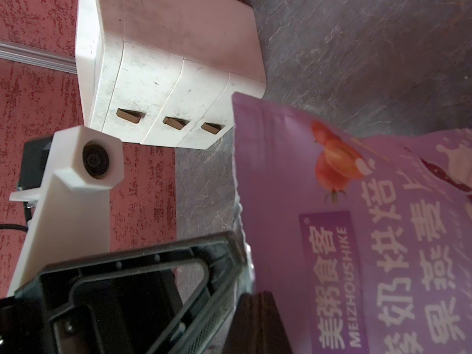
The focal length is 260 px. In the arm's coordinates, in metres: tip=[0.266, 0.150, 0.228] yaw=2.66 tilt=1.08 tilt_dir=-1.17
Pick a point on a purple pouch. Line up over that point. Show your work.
Purple pouch: pixel (361, 216)
Spot straight below the gripper: (469, 247)
Offset right in the picture: about 0.012 m (measured in the arm's xy plane; from this camera angle, the point appears left of the landing spot)
Offset up in the picture: about 0.030 m
Picture right, in the arm's axes = (cos(yaw), sin(yaw)) = (cos(2.66), sin(2.66)) = (-0.886, 0.463)
Picture up, in the arm's axes = (-sin(yaw), cos(yaw)) = (-0.463, -0.886)
Move = offset right * picture right + offset up * picture up = 0.012 * (-0.886, 0.463) + 0.030 * (-0.463, -0.886) = (-0.025, -0.021) m
Target = tip + move = (0.266, 0.150) + (-0.025, -0.021) = (0.241, 0.129) m
Length of the move = sqrt((-0.025)^2 + (-0.021)^2) = 0.033 m
Already lined up (within 0.02 m)? 0.033 >= 0.02, so no
